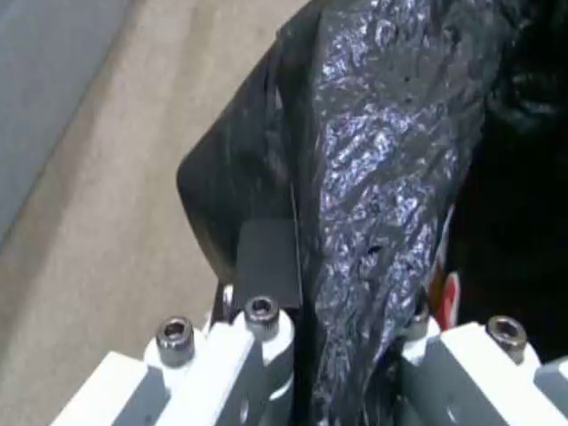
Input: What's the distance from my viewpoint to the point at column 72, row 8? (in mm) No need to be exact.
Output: 625
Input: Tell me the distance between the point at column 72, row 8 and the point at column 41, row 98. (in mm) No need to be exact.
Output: 115
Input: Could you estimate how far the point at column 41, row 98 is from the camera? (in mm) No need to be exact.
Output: 588
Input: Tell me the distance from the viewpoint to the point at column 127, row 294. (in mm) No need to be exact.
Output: 538
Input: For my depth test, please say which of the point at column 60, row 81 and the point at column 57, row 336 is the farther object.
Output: point at column 60, row 81
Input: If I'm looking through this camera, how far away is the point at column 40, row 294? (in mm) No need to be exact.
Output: 540
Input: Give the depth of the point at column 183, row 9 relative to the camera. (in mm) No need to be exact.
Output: 789
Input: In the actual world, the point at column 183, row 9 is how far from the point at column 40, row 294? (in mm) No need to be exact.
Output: 452
